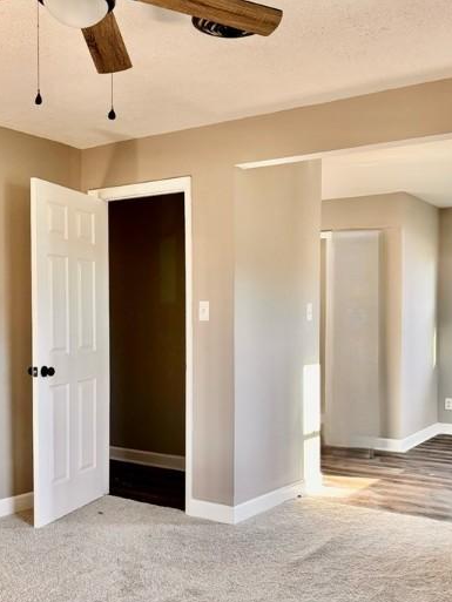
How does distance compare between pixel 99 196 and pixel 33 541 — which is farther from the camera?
pixel 99 196

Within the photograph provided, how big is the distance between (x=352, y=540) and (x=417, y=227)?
3690mm

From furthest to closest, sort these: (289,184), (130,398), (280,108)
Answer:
1. (130,398)
2. (289,184)
3. (280,108)

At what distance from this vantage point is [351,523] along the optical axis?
3.82 meters

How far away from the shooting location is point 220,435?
3970 mm

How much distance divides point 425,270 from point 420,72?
3.68 meters

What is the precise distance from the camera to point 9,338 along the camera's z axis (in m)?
4.20

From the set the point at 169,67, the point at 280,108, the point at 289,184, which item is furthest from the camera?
the point at 289,184

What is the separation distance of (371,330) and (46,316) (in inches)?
128

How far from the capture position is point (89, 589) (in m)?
2.92

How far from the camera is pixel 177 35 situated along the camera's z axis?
2.76m

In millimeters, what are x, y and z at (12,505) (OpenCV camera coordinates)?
(-1347, 1289, 4119)

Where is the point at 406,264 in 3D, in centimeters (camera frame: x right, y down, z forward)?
(168, -34, 612)

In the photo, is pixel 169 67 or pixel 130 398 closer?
pixel 169 67

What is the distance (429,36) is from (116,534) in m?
2.94

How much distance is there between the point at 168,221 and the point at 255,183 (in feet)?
5.06

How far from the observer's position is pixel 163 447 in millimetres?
5462

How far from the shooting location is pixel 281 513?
13.2ft

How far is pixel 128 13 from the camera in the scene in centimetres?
256

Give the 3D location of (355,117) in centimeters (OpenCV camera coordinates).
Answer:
(68, -96, 351)

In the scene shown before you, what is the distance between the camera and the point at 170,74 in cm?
322

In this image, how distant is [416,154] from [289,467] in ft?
7.69

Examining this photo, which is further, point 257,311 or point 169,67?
point 257,311
